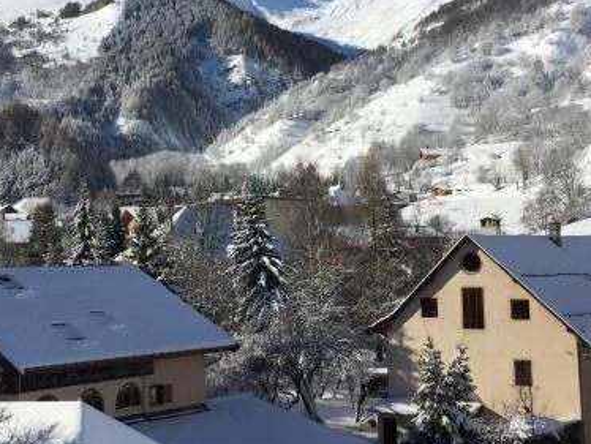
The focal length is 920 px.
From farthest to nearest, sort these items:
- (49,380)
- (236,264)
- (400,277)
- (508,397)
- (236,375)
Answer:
(400,277), (236,264), (236,375), (508,397), (49,380)

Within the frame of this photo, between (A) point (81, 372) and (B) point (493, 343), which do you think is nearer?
(A) point (81, 372)

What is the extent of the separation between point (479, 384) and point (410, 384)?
308 cm

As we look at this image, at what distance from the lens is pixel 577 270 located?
40.2 meters

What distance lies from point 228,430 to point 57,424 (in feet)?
36.8

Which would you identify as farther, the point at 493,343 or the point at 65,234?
the point at 65,234

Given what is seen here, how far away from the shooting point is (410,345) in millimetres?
38458

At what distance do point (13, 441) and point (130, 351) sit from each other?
1029 centimetres

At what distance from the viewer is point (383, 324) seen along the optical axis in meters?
38.9

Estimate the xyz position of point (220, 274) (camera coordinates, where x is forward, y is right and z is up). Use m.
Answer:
(53.73, -4.41, -3.04)

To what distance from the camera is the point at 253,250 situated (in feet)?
169

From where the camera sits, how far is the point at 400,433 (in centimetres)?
3311

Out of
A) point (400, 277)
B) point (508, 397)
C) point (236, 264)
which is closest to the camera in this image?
point (508, 397)

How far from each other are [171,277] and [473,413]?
907 inches

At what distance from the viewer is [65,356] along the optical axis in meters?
26.7

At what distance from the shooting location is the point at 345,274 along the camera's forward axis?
57632 mm

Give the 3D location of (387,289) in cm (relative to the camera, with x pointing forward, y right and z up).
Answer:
(6275, 606, -451)

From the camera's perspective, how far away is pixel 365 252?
6787 cm

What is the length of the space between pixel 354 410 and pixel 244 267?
9719 mm

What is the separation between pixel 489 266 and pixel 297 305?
1043 centimetres

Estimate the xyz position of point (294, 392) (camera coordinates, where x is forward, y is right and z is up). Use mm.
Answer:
(48342, -108, -8826)

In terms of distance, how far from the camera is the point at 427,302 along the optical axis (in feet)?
125

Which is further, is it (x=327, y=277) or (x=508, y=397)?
(x=327, y=277)
